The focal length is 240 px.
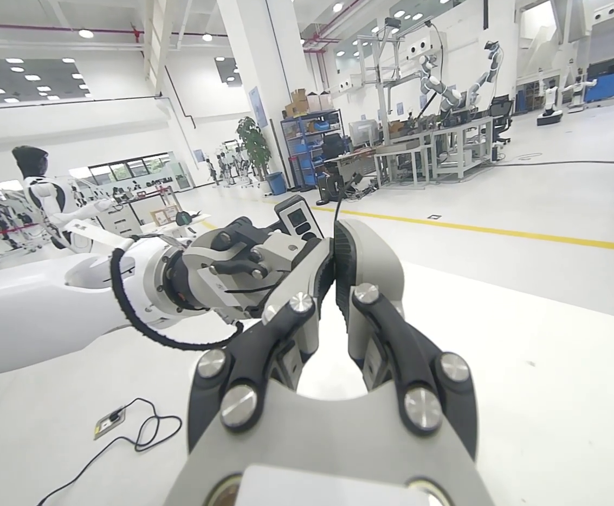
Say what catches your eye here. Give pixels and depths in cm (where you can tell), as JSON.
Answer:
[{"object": "floor", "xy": [144, 428], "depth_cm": 129.3}, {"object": "strand", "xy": [338, 206]}]

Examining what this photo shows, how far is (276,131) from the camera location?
15.168ft

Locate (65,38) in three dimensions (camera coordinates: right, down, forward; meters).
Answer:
(-5.324, -4.823, 5.622)

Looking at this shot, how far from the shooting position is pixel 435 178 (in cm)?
365.3

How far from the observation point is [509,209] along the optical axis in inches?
87.43

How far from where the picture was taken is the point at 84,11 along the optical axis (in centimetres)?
513.5

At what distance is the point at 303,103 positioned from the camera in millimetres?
4349

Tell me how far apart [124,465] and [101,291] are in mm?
1370

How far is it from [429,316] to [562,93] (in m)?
7.746

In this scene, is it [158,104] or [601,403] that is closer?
[601,403]

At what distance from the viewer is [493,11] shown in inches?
160.44

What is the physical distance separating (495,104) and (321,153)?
3217 millimetres

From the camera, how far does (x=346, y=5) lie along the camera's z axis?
553.4 cm

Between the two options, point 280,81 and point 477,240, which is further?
point 280,81

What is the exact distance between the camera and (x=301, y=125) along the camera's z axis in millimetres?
4466

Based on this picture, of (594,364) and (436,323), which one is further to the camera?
(436,323)

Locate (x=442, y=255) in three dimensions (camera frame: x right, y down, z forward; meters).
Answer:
(1.144, 0.016, 1.906)
